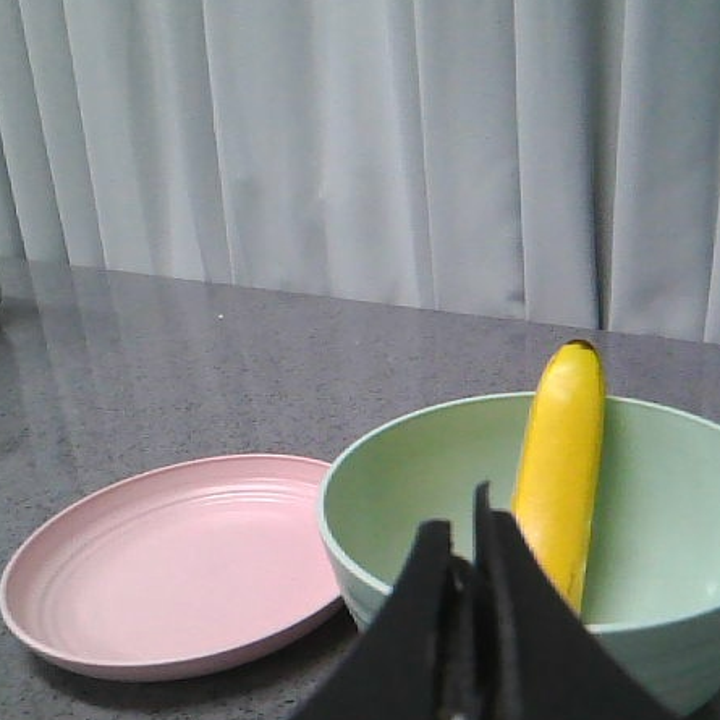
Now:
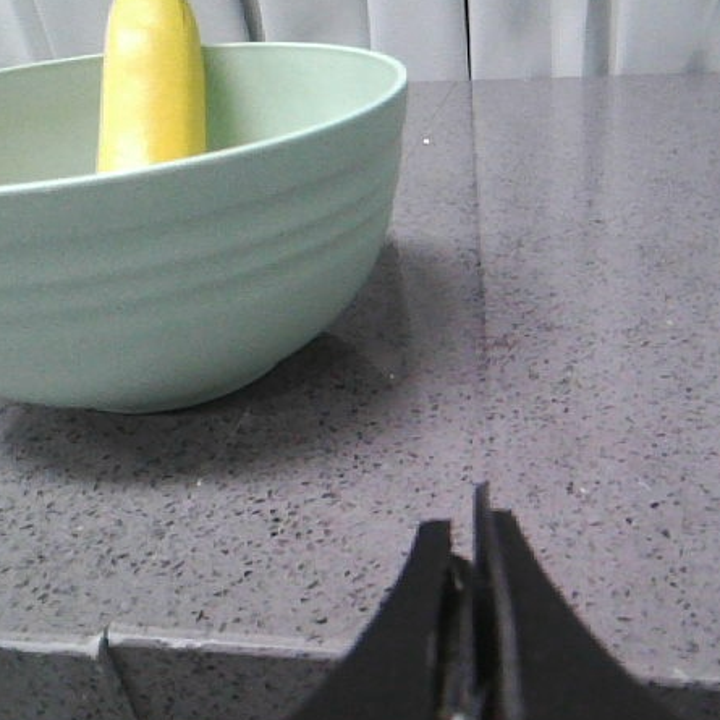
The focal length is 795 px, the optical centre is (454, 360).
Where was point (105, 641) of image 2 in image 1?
out of view
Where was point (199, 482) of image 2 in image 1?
out of view
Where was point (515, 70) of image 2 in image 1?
out of view
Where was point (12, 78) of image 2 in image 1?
[457, 411]
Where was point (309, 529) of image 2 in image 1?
out of view
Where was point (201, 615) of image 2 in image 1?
out of view
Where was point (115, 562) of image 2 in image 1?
out of view
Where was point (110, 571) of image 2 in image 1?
out of view
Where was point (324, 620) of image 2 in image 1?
out of view
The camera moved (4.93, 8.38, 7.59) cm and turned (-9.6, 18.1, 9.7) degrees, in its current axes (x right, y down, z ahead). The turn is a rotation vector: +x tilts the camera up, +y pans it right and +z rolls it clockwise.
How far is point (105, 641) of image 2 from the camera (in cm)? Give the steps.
Same point in image 1: out of view, so can't triangulate
Estimated depth ≈ 19.6 cm
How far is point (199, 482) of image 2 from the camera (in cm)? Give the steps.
Same point in image 1: out of view, so can't triangulate
Estimated depth ≈ 24.4 cm
